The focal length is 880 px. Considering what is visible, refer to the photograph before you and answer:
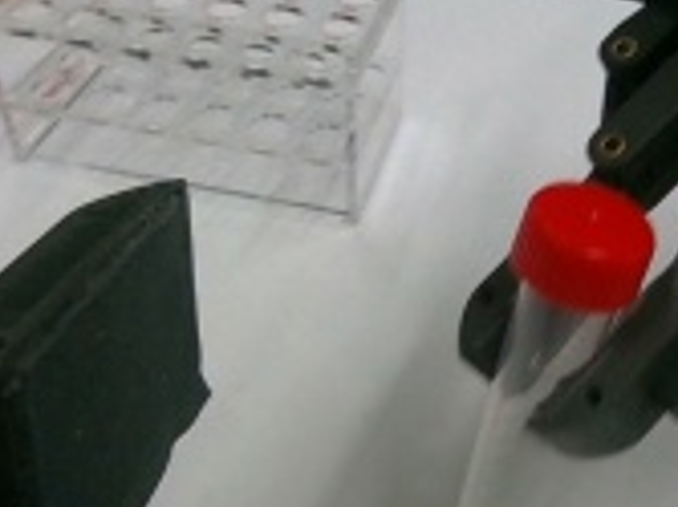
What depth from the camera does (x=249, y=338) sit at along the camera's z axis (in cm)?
33.0

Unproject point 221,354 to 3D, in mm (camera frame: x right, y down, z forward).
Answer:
(-41, 36, 325)

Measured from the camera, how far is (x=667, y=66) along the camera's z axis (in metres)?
0.16

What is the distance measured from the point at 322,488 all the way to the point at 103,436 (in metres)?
0.21

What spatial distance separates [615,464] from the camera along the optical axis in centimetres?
28.6

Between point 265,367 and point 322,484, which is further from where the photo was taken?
point 265,367

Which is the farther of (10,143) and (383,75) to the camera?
(10,143)

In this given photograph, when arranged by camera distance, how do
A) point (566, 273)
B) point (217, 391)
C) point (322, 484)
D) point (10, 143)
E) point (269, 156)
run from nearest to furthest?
1. point (566, 273)
2. point (322, 484)
3. point (217, 391)
4. point (269, 156)
5. point (10, 143)

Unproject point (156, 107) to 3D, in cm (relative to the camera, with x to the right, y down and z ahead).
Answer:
(-7.1, -5.9, 36.1)

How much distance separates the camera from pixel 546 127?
0.41 m

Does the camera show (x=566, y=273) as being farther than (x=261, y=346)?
No

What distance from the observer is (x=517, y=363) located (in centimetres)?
14.7

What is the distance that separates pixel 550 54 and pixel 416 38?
72mm

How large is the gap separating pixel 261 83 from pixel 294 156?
4.2 cm

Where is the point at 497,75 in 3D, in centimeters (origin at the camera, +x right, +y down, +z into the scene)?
(8.2, -9.2, 44.4)

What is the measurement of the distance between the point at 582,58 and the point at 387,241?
17.0 centimetres

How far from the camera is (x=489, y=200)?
1.240ft

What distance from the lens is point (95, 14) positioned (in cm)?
36.4

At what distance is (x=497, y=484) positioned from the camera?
0.529ft

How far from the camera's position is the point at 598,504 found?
0.28 m

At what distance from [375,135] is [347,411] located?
12.5 cm

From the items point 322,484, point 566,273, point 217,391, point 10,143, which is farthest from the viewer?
point 10,143

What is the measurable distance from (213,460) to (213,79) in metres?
0.14
